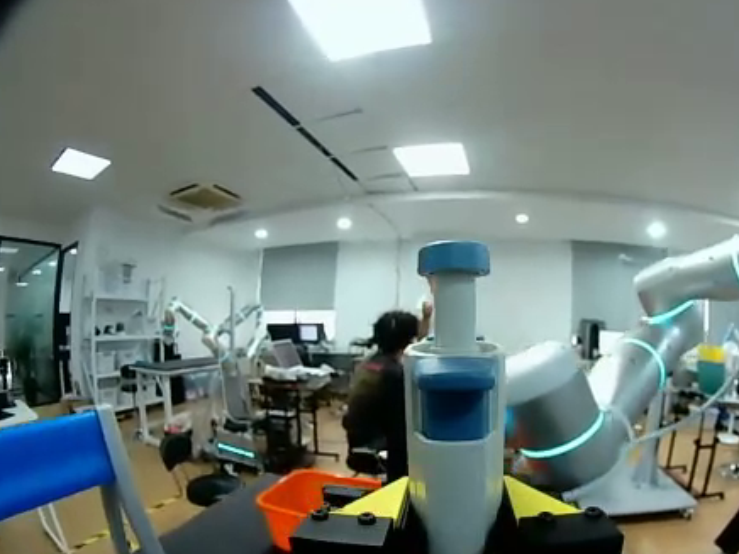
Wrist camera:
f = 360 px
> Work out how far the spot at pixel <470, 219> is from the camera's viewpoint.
Estimated at 453.0 centimetres.
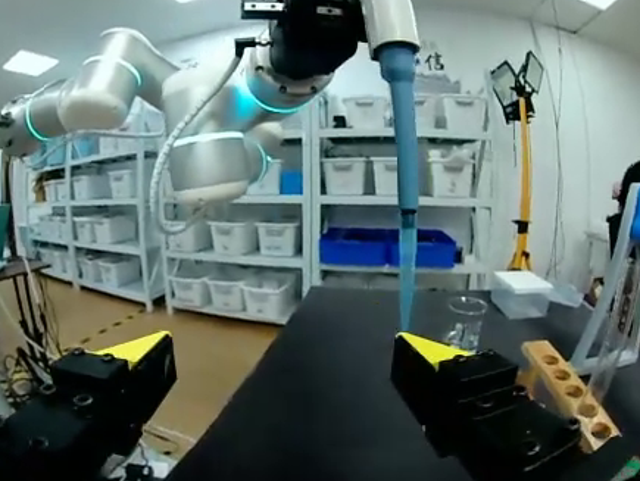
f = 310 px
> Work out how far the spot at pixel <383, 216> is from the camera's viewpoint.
Estimated at 240.5 centimetres.
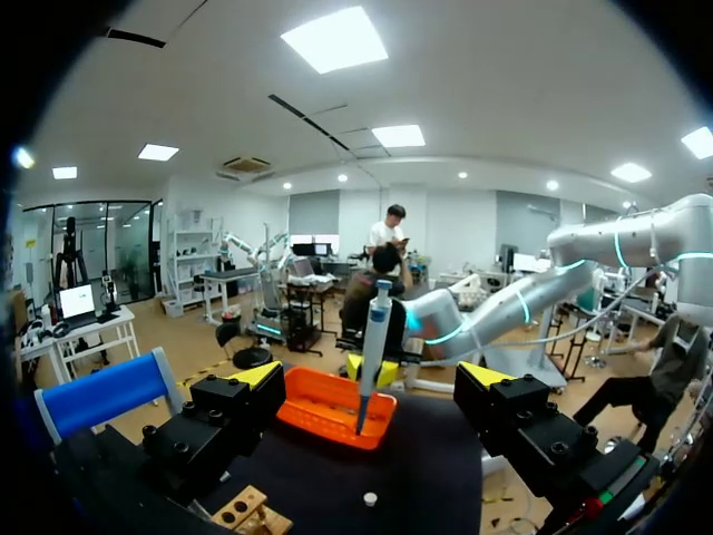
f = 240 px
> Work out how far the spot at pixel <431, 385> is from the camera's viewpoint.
Estimated at 181.9 centimetres.
